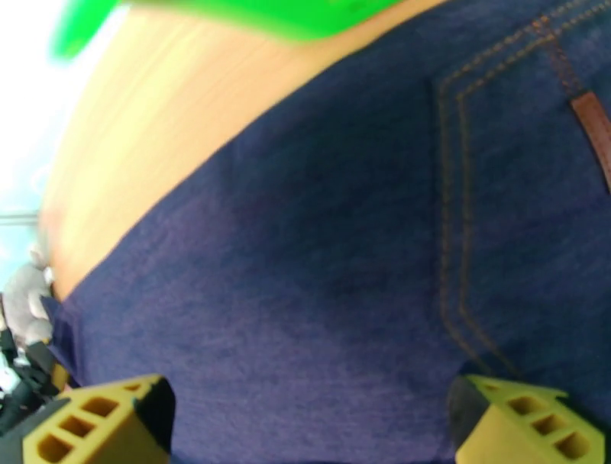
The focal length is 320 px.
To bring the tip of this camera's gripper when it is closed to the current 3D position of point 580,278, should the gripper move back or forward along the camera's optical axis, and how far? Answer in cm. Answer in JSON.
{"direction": "back", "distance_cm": 1.9}

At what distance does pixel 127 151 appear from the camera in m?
0.210

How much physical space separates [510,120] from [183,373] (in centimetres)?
21.2

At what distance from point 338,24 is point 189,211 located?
0.389ft

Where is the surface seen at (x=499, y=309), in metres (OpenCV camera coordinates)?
(0.058, 0.022, 0.086)

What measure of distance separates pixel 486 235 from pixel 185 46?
7.98 inches

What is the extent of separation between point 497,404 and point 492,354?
2.3 cm

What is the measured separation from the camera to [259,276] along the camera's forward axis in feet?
0.450

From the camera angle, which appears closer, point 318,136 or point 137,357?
point 318,136

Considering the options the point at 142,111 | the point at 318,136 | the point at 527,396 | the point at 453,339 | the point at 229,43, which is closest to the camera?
the point at 527,396

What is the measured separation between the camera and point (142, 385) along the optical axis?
0.254ft

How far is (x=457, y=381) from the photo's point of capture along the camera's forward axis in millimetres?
90

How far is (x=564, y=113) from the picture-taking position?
2.75 inches

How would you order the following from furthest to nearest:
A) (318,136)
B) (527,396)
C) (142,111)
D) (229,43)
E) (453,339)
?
(142,111) > (229,43) > (318,136) > (453,339) > (527,396)

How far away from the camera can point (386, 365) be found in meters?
0.108

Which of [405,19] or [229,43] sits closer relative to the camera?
[405,19]

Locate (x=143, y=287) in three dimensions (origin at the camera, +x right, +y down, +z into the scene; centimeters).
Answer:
(-11.8, 3.3, 19.9)

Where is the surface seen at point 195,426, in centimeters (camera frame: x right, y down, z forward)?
(-8.0, 12.6, 17.8)

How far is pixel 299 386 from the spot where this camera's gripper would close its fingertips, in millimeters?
43

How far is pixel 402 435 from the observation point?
0.341 feet

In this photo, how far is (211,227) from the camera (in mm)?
153

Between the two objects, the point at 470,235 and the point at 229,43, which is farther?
the point at 229,43

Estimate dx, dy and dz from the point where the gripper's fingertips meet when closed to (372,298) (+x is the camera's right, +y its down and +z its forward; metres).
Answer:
(0.018, -0.029, 0.020)

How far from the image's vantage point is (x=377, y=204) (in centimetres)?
10.7

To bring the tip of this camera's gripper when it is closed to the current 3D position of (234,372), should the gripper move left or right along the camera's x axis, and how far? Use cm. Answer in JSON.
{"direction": "left", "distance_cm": 4.3}

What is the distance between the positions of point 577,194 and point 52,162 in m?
0.681

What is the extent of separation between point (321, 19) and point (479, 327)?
11.6 cm
